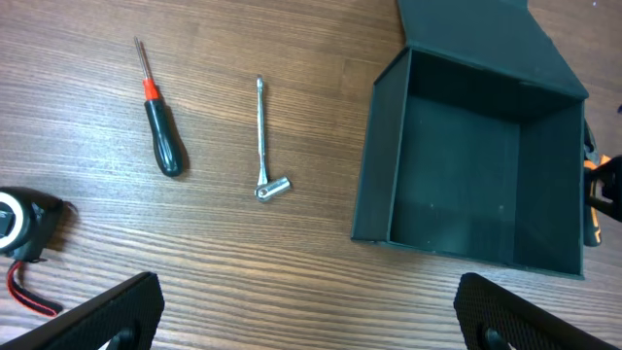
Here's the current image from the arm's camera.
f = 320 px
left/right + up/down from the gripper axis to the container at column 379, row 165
0.064m to the right, then 0.049m down
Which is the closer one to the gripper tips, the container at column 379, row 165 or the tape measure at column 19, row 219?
the container
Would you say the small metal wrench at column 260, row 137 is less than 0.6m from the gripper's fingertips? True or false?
true
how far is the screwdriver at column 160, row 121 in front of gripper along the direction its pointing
approximately 0.216m
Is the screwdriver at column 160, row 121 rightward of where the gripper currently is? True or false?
false
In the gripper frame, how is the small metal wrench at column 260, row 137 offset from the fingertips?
0.051m to the left, then 0.034m down, then 0.234m forward
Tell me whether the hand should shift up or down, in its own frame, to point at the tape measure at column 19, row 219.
down
